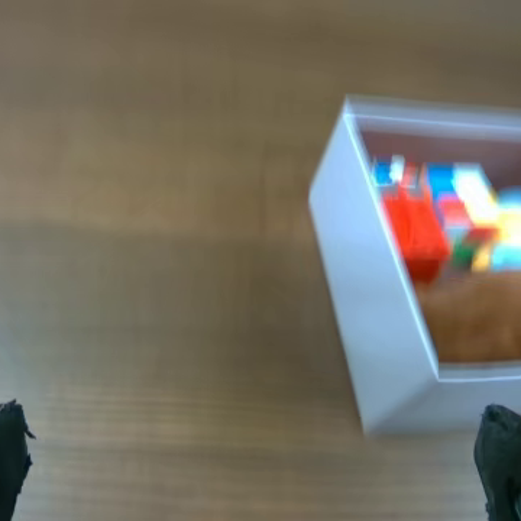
The lateral shift required before the jaws line up with the brown plush toy is 14.2 centimetres right.
To be level with the brown plush toy, the gripper must still advance 15.6 centimetres.
